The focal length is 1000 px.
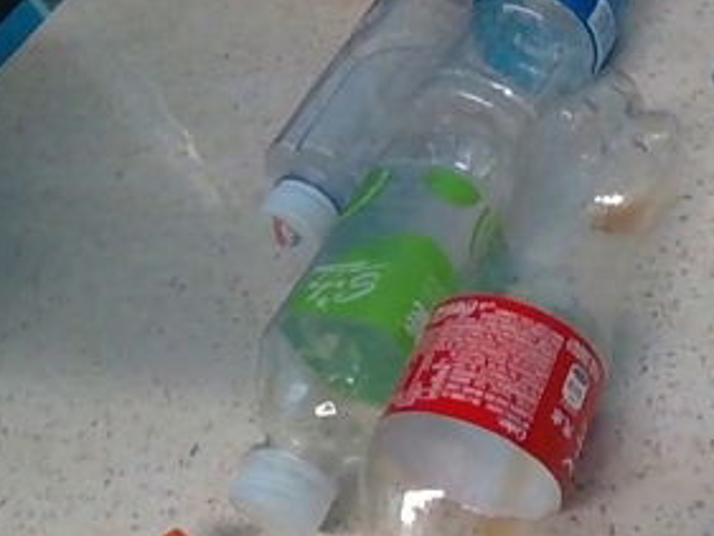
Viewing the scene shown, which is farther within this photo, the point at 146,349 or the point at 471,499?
the point at 146,349

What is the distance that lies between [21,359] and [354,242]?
0.759ft

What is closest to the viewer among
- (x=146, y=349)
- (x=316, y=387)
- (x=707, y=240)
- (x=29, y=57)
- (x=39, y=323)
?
(x=316, y=387)

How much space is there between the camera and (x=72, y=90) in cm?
71.0

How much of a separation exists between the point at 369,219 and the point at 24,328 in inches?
9.63

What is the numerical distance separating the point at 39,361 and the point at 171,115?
183 mm

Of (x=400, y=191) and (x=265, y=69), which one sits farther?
(x=265, y=69)

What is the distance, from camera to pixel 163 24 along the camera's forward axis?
0.720 meters

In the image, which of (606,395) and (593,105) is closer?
(606,395)

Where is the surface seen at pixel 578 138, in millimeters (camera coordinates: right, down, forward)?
(87, -51, 384)

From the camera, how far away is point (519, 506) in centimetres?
28.9

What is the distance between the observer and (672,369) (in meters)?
0.335

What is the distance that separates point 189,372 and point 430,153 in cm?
15.3

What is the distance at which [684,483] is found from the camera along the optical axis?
0.304 m

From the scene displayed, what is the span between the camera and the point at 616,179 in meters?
0.392

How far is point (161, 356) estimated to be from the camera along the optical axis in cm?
47.0

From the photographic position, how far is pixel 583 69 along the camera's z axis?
42.8cm

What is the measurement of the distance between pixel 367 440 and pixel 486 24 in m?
0.192

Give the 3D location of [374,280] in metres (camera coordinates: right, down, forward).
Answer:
(0.007, 0.005, 0.347)

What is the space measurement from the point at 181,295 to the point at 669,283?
23.9 centimetres

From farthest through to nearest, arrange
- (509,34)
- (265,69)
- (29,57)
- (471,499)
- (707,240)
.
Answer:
(29,57) → (265,69) → (509,34) → (707,240) → (471,499)

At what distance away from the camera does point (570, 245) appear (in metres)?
0.385

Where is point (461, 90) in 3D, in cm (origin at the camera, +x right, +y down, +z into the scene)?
(4.2, -7.1, 40.0)
